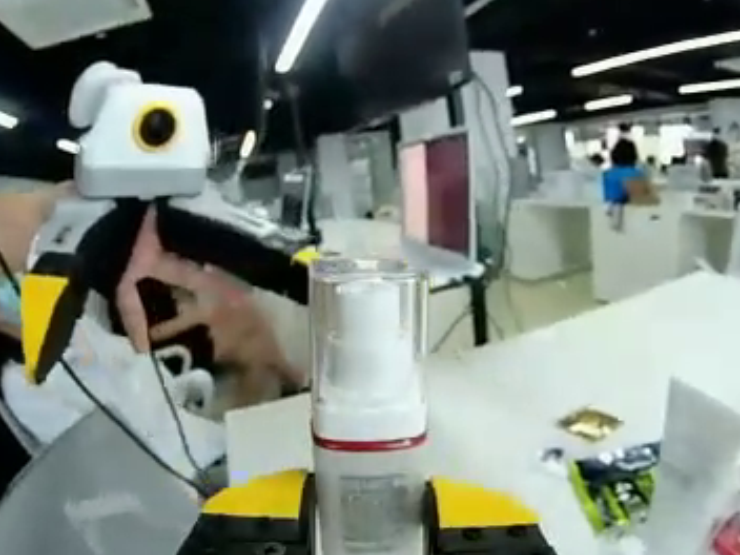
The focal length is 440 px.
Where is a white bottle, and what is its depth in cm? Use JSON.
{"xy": [371, 421], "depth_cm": 9.5}
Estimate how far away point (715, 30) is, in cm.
340.4
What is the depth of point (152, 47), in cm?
337.0
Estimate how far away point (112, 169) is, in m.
0.205
